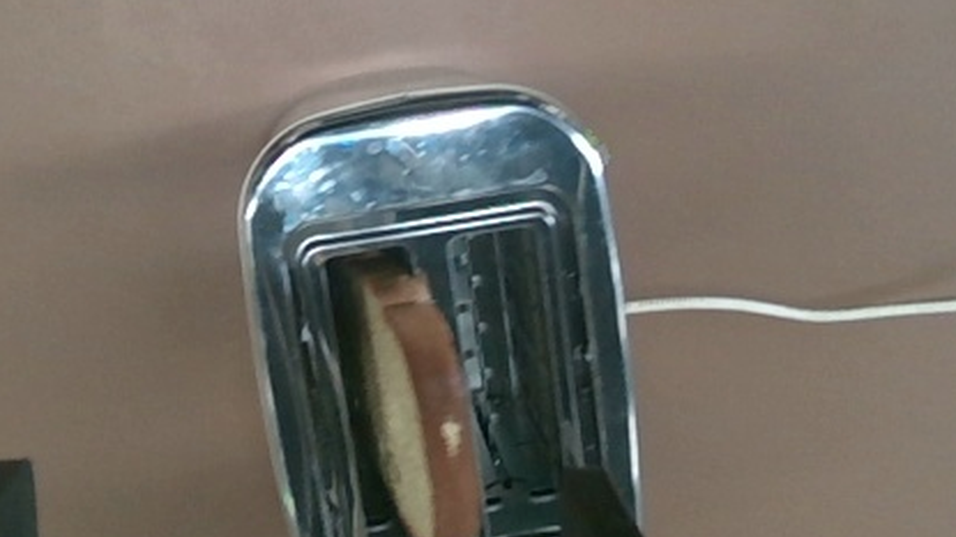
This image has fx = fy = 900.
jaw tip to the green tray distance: No green tray in view
end effector approach offset of the bread: 16.0 cm
